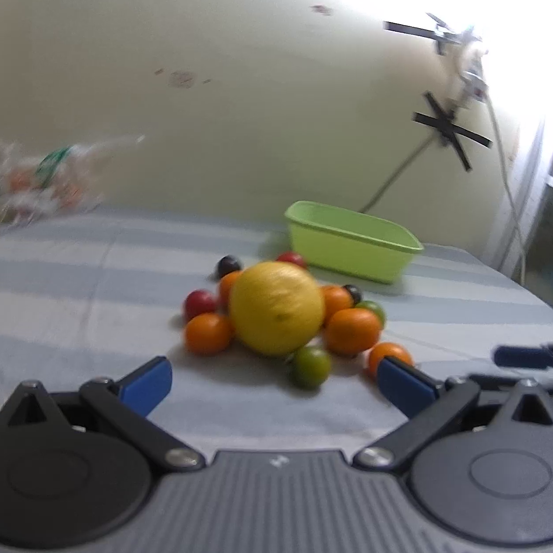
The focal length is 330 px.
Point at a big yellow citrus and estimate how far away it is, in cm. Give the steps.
Location: (277, 307)
Edge pixels: (228, 308), (324, 308)
Span in the image = 324 - 228 = 96 px
Actual span ~ 6.1 cm
Distance from the camera = focal length * actual span / span in the image = 330 * 6.1 / 96 = 21.0 cm
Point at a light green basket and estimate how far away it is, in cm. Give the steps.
Location: (333, 238)
Edge pixels: (289, 226), (412, 258)
Span in the image = sqrt((412 - 289)**2 + (258 - 226)**2) = 127 px
Actual span ~ 14.2 cm
Distance from the camera = focal length * actual span / span in the image = 330 * 14.2 / 127 = 36.9 cm
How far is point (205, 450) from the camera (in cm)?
14.5
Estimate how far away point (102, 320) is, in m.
0.21
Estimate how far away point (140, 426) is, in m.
0.07
